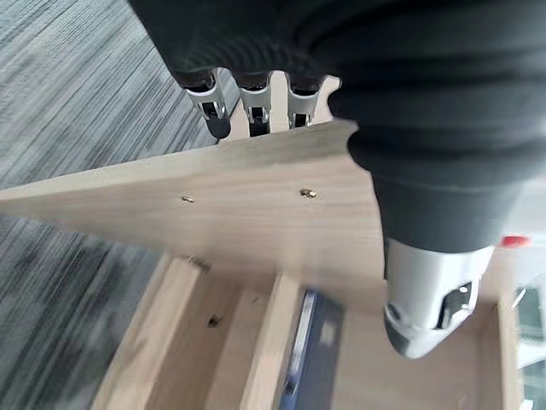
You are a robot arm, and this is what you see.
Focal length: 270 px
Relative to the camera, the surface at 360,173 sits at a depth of 4.3 in.
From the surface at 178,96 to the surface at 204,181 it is 32.6 in.
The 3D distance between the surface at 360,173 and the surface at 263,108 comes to 3.1 in.
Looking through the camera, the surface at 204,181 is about 6.1 in away.
